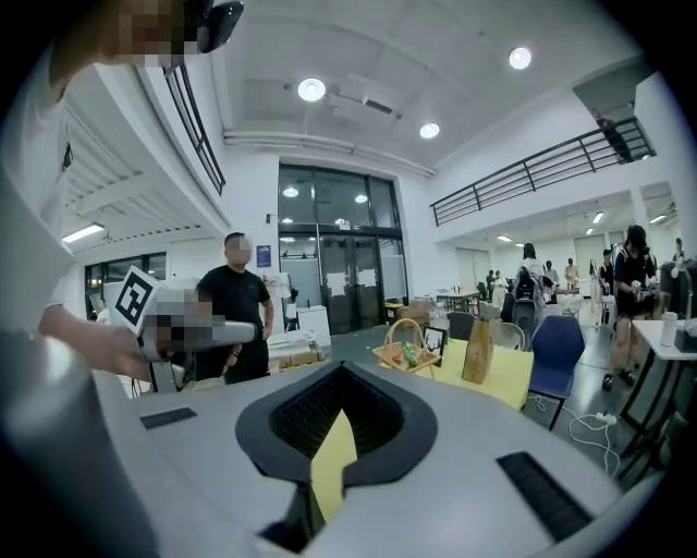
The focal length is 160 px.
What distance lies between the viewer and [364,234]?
162.68 inches

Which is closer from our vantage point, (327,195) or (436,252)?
(327,195)

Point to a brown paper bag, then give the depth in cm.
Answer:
(476, 352), 55.0 cm

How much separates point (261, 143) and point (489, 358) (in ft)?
15.607

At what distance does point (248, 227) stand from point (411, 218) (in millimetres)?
4197

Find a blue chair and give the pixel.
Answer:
(558,343)

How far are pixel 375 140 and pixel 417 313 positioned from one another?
4870mm

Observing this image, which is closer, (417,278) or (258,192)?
(258,192)

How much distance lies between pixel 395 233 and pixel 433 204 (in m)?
1.812

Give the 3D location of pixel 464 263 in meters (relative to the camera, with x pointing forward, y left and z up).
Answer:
(5.287, -4.388, 0.639)

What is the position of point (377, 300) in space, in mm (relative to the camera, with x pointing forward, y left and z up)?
(4219, -834, -513)

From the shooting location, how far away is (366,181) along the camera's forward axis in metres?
4.342

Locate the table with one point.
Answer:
(512, 376)

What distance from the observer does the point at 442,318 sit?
824 mm

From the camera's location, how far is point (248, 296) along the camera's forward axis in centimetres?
108.1

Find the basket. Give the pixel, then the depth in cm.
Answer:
(406, 352), 49.3 cm

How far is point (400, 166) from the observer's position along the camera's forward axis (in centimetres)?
425.8

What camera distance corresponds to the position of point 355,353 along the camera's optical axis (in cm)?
270.7

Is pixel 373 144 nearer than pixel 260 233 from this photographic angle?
No

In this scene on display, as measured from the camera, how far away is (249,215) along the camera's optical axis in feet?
9.716

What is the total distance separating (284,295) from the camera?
2.939m
